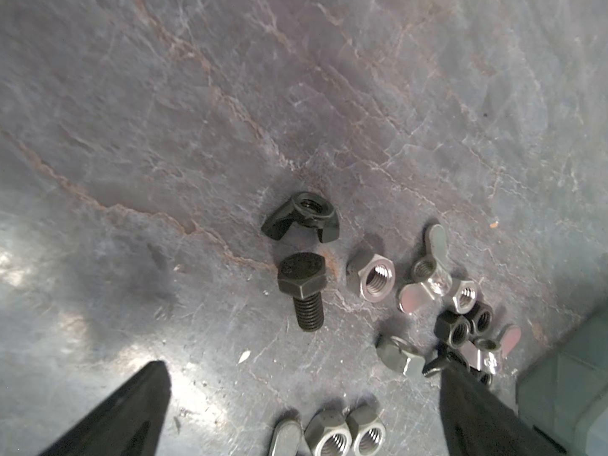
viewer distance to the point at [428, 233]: 17.0 centimetres
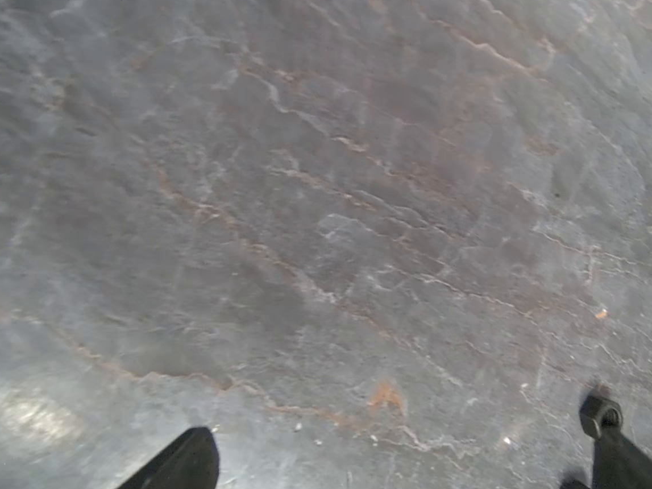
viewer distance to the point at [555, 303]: 19.5 centimetres
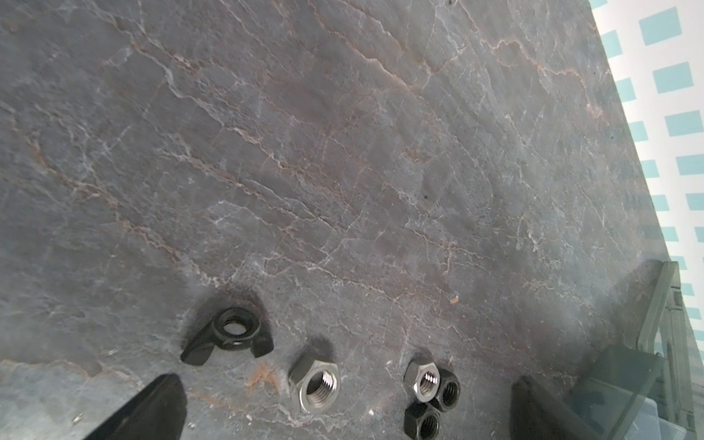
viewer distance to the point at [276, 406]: 16.6 centimetres
